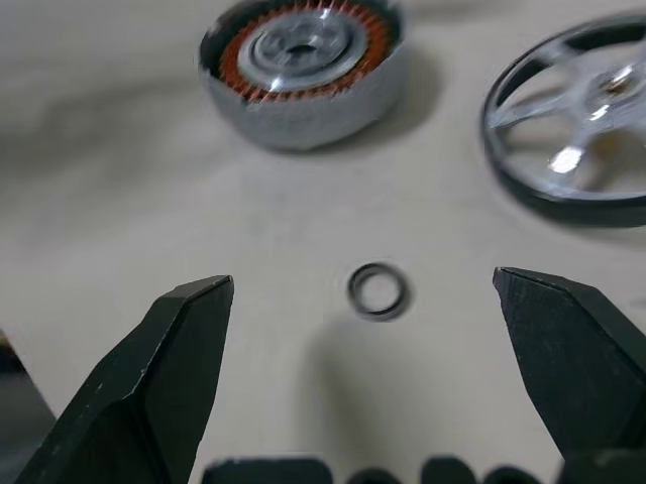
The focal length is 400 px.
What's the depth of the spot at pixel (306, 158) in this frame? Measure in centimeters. The camera sees the spot at pixel (306, 158) at a depth of 17.7cm.
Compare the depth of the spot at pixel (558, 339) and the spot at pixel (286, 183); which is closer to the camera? In the depth comparison of the spot at pixel (558, 339) and the spot at pixel (286, 183), the closer one is the spot at pixel (558, 339).
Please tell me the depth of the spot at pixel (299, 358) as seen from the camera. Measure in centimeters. The range from the camera to the spot at pixel (299, 358) is 13.2cm.
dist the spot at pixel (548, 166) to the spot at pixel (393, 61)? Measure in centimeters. Between the spot at pixel (548, 166) and the spot at pixel (393, 61), the distance is 7.6cm.
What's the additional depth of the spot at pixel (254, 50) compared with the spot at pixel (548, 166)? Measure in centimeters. The depth of the spot at pixel (254, 50) exceeds that of the spot at pixel (548, 166) by 4.2cm.
